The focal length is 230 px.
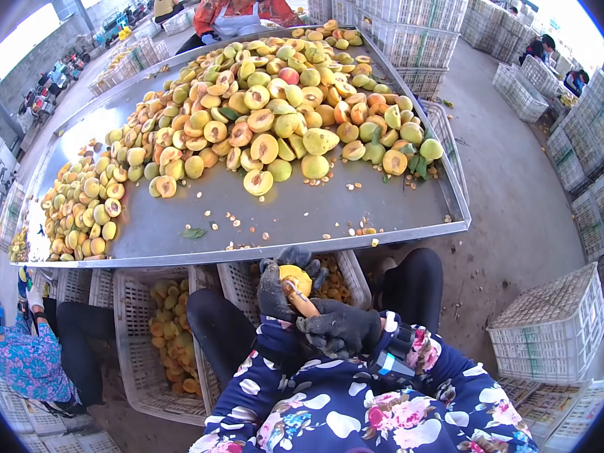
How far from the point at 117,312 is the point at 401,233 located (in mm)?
875

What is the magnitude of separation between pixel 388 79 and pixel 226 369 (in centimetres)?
97.5

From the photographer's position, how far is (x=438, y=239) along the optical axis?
0.855 metres

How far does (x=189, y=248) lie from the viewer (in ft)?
1.642

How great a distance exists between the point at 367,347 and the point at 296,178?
401mm

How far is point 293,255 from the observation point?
14.14 inches

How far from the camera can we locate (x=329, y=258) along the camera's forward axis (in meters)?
0.796

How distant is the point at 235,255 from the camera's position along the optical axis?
44.2 cm

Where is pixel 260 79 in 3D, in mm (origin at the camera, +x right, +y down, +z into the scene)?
(-115, -403, 539)

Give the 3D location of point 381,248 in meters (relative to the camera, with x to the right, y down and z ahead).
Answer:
(0.310, 0.088, 0.863)

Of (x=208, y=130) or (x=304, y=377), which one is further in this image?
(x=208, y=130)

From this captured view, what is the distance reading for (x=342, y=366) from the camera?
1.213ft

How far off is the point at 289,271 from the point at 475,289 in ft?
2.961

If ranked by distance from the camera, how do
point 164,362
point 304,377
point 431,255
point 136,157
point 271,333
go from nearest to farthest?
point 271,333
point 304,377
point 431,255
point 136,157
point 164,362

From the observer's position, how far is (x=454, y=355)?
0.261 m

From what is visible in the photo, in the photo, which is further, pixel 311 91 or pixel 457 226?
pixel 311 91

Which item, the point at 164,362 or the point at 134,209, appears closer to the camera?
the point at 134,209

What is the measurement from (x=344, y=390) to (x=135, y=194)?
29.02 inches

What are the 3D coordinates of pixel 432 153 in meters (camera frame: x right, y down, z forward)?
(0.316, -0.176, 0.479)

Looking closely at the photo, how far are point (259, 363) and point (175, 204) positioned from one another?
456 mm

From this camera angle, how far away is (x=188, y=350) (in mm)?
627

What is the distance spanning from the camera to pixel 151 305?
0.750m

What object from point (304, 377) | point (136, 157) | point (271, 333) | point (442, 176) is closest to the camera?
point (271, 333)
